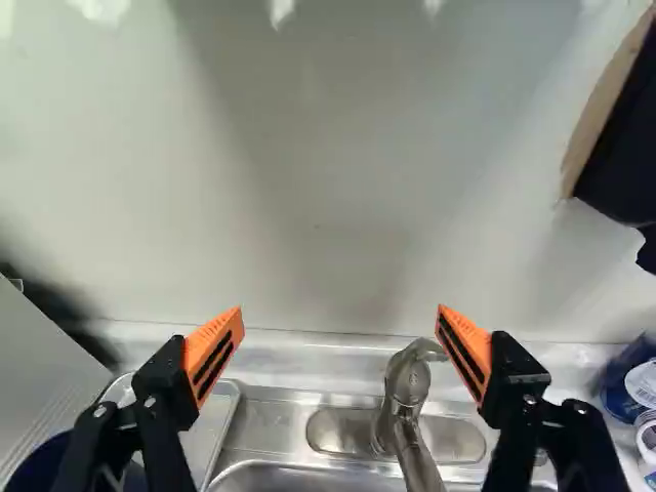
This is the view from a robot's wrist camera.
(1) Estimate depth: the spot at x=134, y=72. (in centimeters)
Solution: 20.0 cm
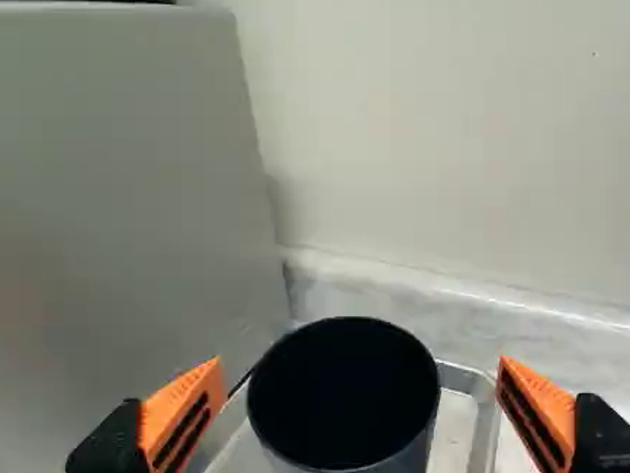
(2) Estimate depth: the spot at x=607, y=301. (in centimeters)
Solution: 28.0 cm
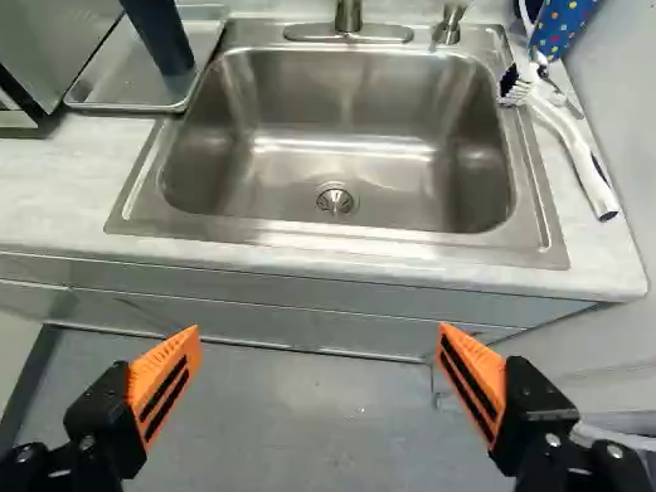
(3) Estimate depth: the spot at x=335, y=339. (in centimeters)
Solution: 82.8 cm
